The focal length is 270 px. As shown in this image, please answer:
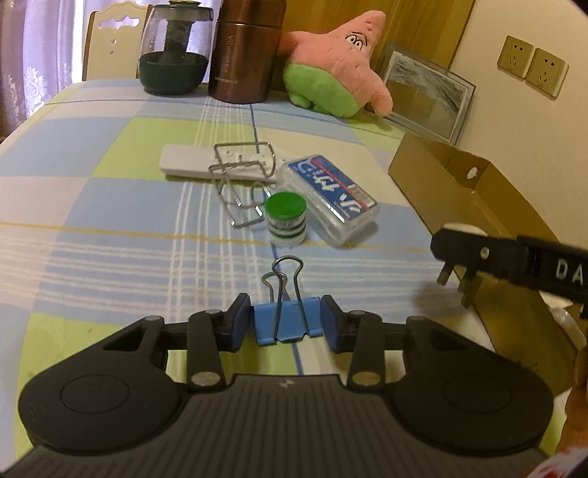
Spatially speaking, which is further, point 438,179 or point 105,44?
point 105,44

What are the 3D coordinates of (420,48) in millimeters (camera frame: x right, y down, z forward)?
(305, -423, 465)

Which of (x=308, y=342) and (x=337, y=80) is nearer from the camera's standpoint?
(x=308, y=342)

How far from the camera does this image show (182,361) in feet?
0.417

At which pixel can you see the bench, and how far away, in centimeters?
(110, 206), 19.5 centimeters

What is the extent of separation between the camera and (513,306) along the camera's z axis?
16.2cm

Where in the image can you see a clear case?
(331,199)

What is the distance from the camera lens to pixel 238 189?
9.89 inches

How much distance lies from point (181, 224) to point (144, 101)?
291 millimetres

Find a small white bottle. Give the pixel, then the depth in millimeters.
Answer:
(286, 219), 194 millimeters

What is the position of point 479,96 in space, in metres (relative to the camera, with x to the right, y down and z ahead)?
(0.427, -0.302, 0.437)

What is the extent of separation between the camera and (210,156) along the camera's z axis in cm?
24.8

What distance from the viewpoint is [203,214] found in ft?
0.712

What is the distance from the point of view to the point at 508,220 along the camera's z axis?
0.333 metres

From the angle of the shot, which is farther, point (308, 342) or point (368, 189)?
point (368, 189)

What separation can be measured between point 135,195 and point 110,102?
0.849ft

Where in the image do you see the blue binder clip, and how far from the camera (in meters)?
[289, 324], 0.152 meters

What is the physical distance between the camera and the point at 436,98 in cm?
46.7

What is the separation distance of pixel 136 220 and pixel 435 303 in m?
0.254

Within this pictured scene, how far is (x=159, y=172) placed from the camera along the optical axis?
9.50 inches

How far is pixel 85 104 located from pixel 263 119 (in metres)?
0.299
